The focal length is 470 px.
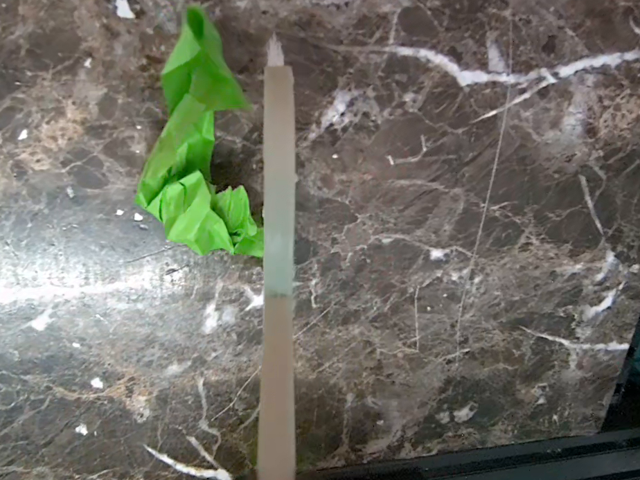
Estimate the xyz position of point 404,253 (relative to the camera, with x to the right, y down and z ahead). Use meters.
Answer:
(0.043, 0.007, 0.252)

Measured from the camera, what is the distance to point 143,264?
0.207 meters

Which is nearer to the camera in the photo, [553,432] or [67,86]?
[67,86]

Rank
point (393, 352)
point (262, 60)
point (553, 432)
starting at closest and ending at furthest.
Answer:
point (262, 60) → point (393, 352) → point (553, 432)

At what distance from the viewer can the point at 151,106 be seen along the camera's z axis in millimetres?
187

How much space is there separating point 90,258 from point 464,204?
18.7cm

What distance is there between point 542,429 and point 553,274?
110 mm

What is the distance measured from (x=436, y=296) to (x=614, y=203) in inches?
4.58

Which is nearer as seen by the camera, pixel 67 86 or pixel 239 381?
pixel 67 86

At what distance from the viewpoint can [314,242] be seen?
233 millimetres

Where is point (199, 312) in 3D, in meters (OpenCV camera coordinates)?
(-0.060, 0.034, 0.225)

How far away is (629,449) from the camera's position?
14.76 inches

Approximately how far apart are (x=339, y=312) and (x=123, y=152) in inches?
5.18

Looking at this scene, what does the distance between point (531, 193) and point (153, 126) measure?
200 mm

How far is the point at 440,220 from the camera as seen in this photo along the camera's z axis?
0.828 ft

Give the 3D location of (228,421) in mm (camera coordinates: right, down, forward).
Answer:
(-51, 92, 251)

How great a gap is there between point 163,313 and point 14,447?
97mm

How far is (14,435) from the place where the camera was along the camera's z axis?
21.4cm

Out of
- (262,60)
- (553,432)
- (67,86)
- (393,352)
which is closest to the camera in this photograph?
(67,86)

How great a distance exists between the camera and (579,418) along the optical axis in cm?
34.3

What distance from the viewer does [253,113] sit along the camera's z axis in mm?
202

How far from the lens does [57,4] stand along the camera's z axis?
0.165m

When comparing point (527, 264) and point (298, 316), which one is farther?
point (527, 264)
